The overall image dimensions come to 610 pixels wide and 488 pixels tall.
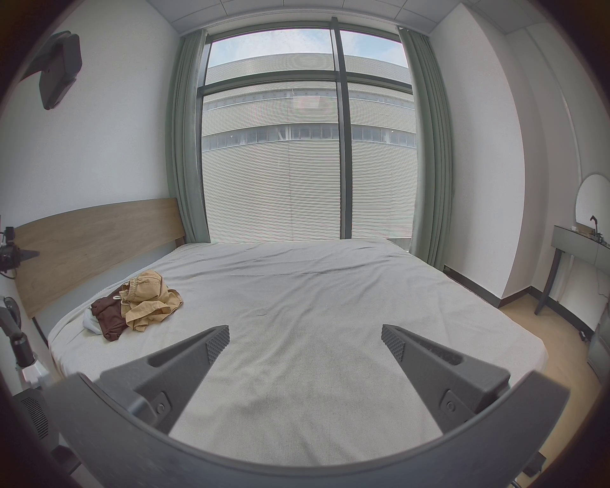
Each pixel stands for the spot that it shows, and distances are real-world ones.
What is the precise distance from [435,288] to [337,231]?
111.3 centimetres

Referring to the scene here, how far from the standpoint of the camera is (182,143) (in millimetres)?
1167

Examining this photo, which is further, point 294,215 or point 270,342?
point 294,215

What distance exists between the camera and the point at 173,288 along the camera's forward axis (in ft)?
2.209

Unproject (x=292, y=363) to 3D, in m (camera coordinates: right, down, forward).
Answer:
(-0.031, 0.294, 0.352)

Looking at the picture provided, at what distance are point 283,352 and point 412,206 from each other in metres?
1.679

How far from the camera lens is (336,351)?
37.7cm

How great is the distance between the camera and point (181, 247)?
131.7 cm

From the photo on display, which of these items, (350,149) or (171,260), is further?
(350,149)

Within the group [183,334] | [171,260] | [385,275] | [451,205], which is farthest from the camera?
[451,205]

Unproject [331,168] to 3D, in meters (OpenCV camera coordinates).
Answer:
(0.251, -0.725, 1.478)

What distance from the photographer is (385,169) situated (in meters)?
1.369

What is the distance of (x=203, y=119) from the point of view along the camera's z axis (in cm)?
129.2

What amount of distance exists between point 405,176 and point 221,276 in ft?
5.696

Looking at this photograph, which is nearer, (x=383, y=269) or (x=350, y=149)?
(x=383, y=269)

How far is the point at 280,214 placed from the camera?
1571 millimetres

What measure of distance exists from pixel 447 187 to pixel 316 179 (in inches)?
51.55

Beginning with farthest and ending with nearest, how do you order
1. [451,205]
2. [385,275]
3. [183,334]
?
[451,205] → [385,275] → [183,334]

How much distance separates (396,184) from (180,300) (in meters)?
1.818

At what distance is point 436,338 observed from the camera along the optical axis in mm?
352

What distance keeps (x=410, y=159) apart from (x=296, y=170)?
1118 mm

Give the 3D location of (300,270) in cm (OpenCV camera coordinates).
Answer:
(-2.6, 14.0, 87.8)

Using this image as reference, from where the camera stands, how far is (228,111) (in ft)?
4.204
